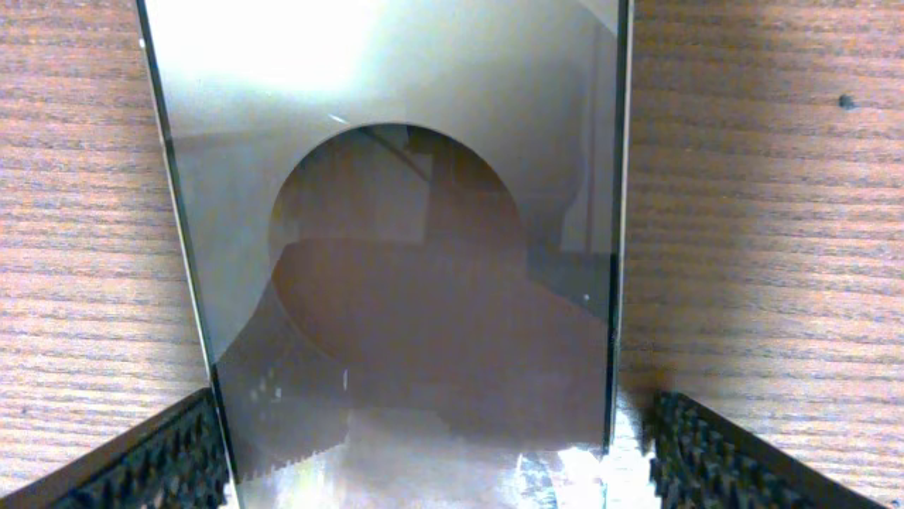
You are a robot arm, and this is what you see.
[request] how far ahead along the gripper direction is the phone @ column 393, row 132
Give it in centimetres. Format: JSON
[reply] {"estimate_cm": 0.6}
[request] Relative to the claw's center line in the wrist camera, how far up or down is the phone @ column 393, row 132, in centimetres? Format: JSON Count down as positive.
[reply] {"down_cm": -5.7}
[request] Exercise: find the lateral displacement from the fingertips to the phone @ column 393, row 132. Give it in centimetres. Format: JSON Positive means right.
[reply] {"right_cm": -0.9}
